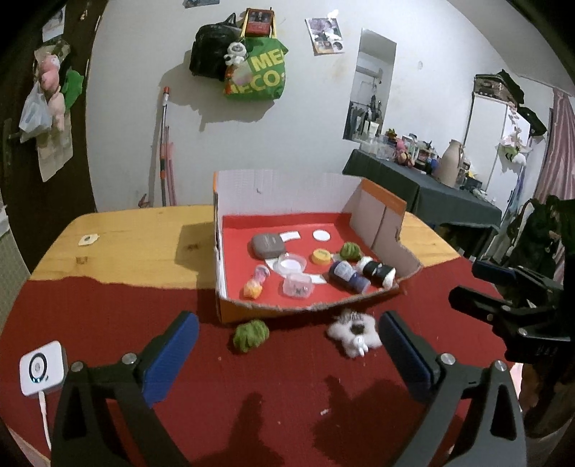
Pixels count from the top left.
checking depth order, pixel (x=176, y=295) or pixel (x=436, y=155) nearer the camera? Answer in a sentence.
It looks like pixel (x=176, y=295) is nearer.
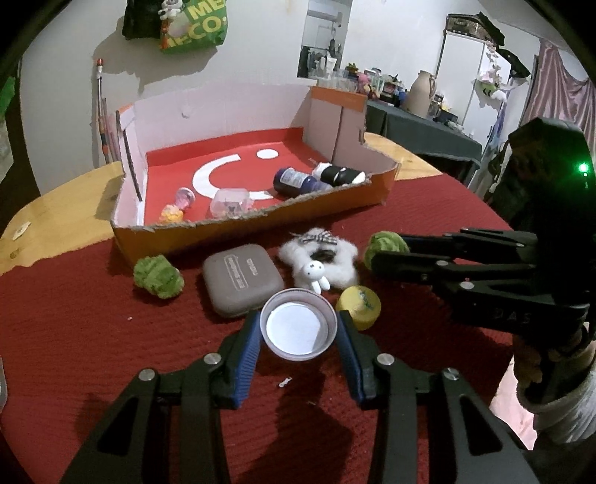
checking depth order, pixel (x=251, y=142) or pixel (x=201, y=198) nearer the camera? Answer in a sentence.
It looks like pixel (x=201, y=198) is nearer.
